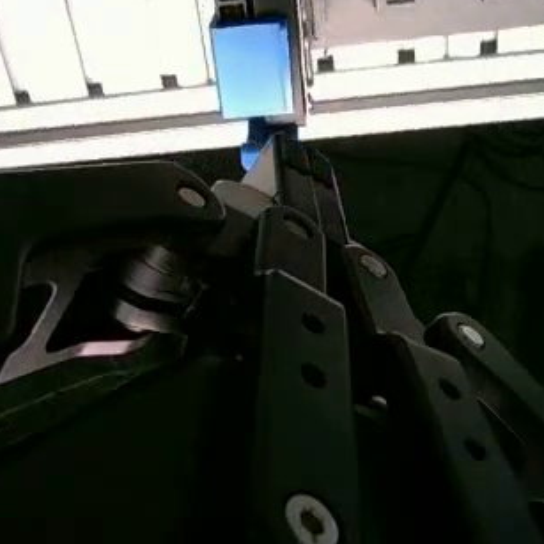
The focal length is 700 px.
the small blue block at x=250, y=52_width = 0.020 m
